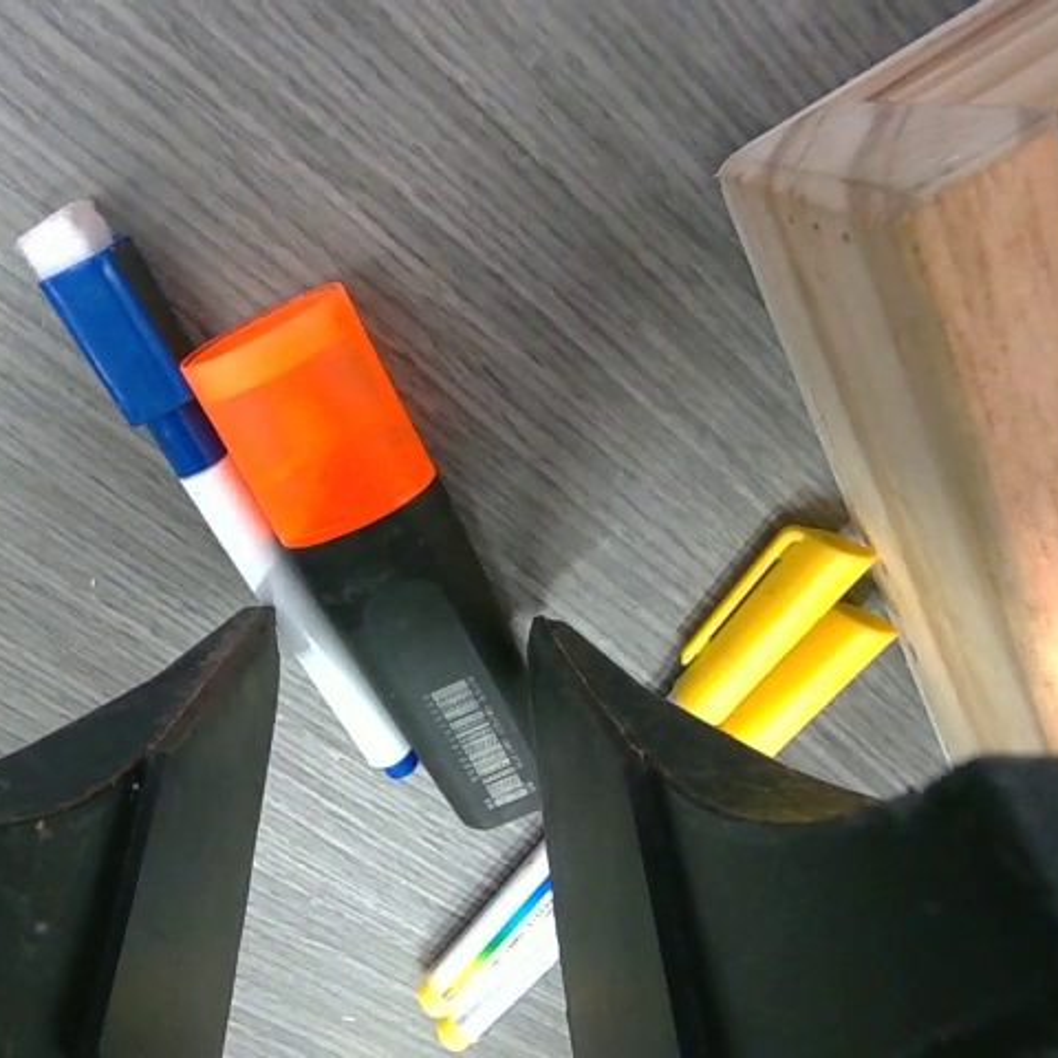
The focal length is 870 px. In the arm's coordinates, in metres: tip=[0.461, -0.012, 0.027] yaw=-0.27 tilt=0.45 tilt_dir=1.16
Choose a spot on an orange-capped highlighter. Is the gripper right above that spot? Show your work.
Orange-capped highlighter: at (296, 395)
Going straight down, the gripper lands at: (400, 629)
Offset right in the image: about -0.016 m
Offset up in the image: about 0.045 m
Image right, in the arm's axes = (cos(yaw), sin(yaw)) = (cos(-0.27), sin(-0.27)) = (0.964, -0.267)
Image up, in the arm's axes = (-sin(yaw), cos(yaw)) = (0.267, 0.964)
Move = offset right * image right + offset up * image up = -0.016 * (0.964, -0.267) + 0.045 * (0.267, 0.964) = (-0.003, 0.048) m
New position = tip + move = (0.461, -0.012) + (-0.003, 0.048) = (0.458, 0.036) m
Distance to move = sqrt((-0.003)^2 + 0.048^2) = 0.048 m
Lined up (within 0.02 m)? 0.048 >= 0.02, so no
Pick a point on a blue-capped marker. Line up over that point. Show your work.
Blue-capped marker: at (95, 281)
Going straight down, the gripper lands at: (400, 629)
Offset right in the image: about -0.042 m
Offset up in the image: about 0.060 m
Image right, in the arm's axes = (cos(yaw), sin(yaw)) = (cos(-0.27), sin(-0.27)) = (0.964, -0.267)
Image up, in the arm's axes = (-sin(yaw), cos(yaw)) = (0.267, 0.964)
Move = offset right * image right + offset up * image up = -0.042 * (0.964, -0.267) + 0.060 * (0.267, 0.964) = (-0.024, 0.069) m
New position = tip + move = (0.461, -0.012) + (-0.024, 0.069) = (0.437, 0.057) m
Distance to move = sqrt((-0.024)^2 + 0.069^2) = 0.073 m
Lined up before the move (within 0.02 m)? 0.073 >= 0.02, so no
